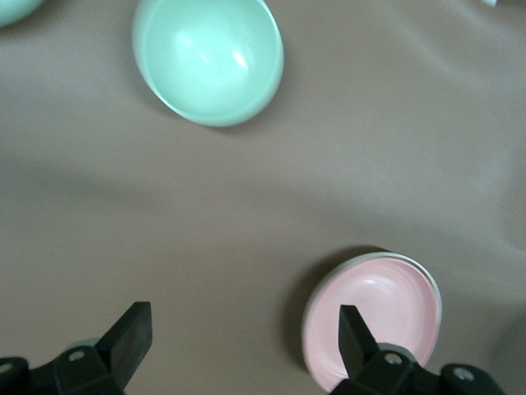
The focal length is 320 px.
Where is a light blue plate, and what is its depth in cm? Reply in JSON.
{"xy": [209, 55], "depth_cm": 34.0}
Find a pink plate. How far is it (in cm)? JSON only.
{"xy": [395, 294], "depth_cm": 41.8}
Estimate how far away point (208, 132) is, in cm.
36.7
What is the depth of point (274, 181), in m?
0.39
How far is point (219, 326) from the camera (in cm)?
41.3
